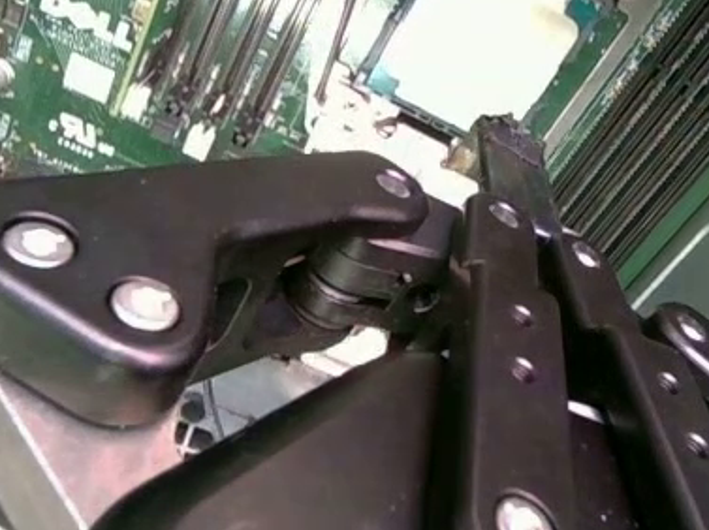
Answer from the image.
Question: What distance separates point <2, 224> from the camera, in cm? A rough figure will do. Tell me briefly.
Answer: Around 7 cm.

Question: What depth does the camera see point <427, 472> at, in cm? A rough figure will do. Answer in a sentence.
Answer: It's 7 cm away.

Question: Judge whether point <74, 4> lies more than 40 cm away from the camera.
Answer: No

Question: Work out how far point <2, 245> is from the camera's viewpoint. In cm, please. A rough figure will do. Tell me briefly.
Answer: 7 cm.

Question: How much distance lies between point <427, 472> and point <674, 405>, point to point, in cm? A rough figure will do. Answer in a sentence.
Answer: It comes to 4 cm.

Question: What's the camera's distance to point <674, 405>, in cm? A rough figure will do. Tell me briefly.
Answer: Maybe 9 cm.

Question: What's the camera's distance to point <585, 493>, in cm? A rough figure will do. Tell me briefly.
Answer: 8 cm or so.

